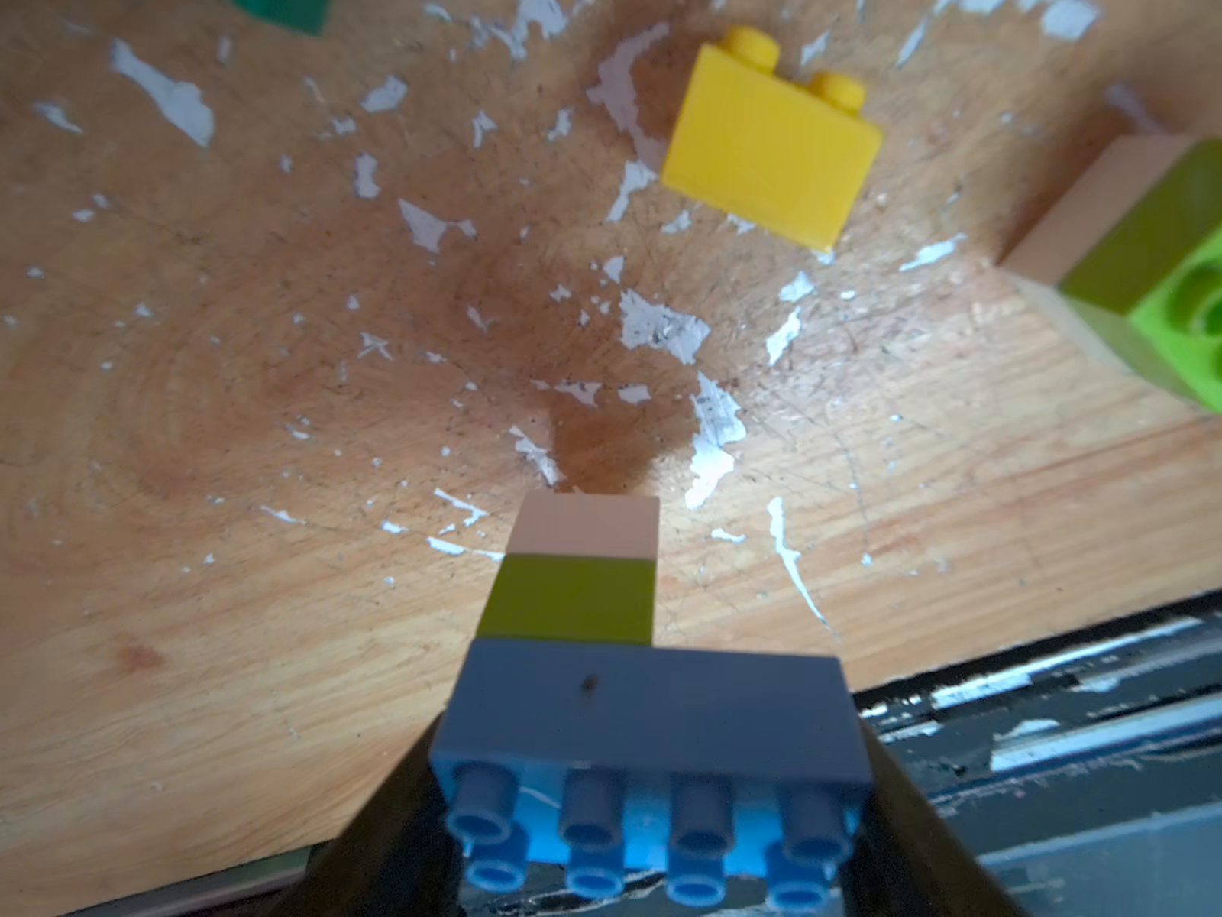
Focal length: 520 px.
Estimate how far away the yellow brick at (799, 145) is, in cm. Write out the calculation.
Real size ≈ 3.2 cm
Endpoints: (685, 97), (866, 174)
Size in pixels = √((866 − 685)² + (174 − 97)²) = 197 px
Depth = focal length × real size / size in pixels = 520 × 3.2 / 197 = 8.4 cm
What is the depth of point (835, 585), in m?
0.165
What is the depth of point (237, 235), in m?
0.117
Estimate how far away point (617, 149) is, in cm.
11.0
